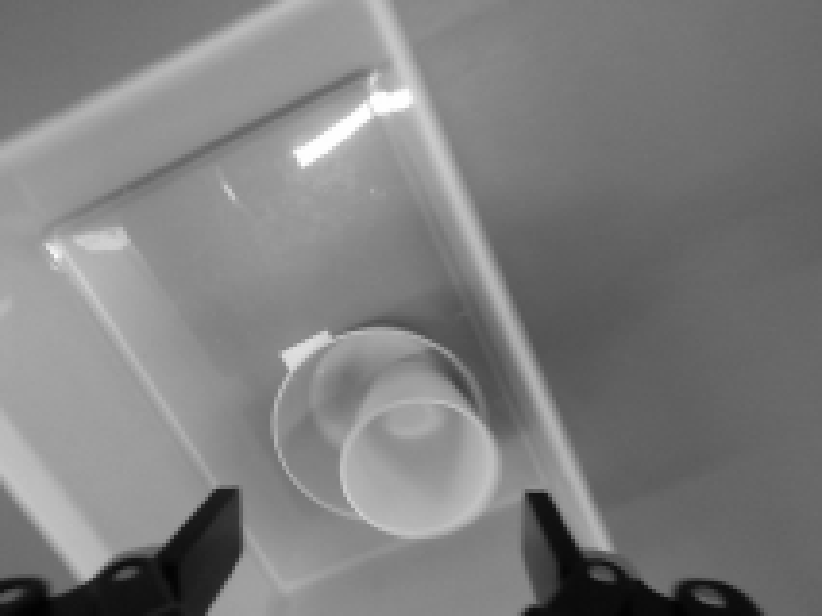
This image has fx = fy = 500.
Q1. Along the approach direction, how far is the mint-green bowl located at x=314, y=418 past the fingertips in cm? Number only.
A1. 16.3

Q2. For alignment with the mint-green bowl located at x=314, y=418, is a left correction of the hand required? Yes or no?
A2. Yes.

